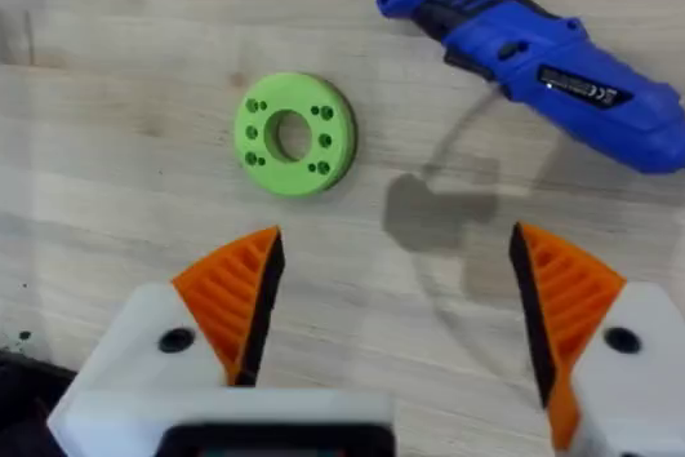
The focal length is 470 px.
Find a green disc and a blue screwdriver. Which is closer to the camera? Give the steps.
Green disc: at (285, 93), depth ≈ 33.5 cm
Blue screwdriver: at (526, 48), depth ≈ 25.8 cm
Compare the depths: 25.8 < 33.5
Closer: blue screwdriver
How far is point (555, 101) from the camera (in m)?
0.264
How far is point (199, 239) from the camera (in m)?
0.403
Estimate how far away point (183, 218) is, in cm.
40.3
